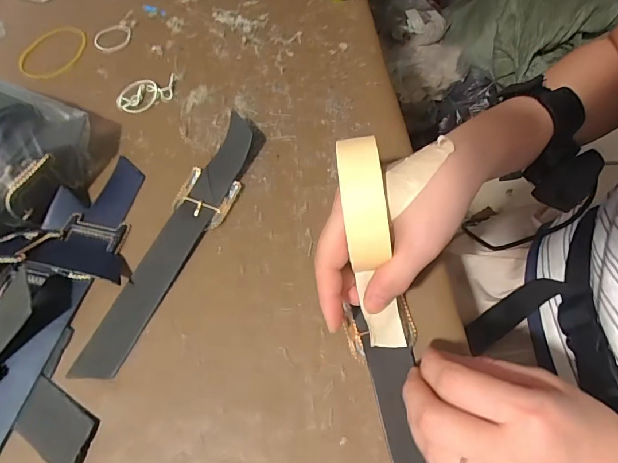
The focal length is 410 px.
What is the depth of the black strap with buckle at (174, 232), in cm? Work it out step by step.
Endpoints: (252, 125), (93, 378)
Actual span ≈ 23.6 cm
Span in the image = √((252 - 93)² + (378 - 125)²) = 299 px
Distance from the camera = focal length × actual span / span in the image = 410 × 23.6 / 299 = 32.4 cm
